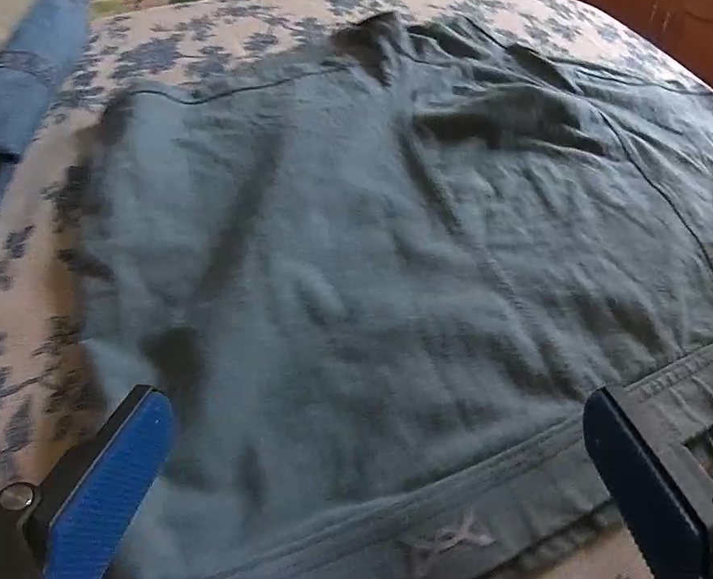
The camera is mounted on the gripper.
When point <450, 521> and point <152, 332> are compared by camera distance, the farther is point <152, 332>.
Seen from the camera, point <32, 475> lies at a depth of 12.2 cm.
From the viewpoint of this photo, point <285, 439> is 13.5 cm away.
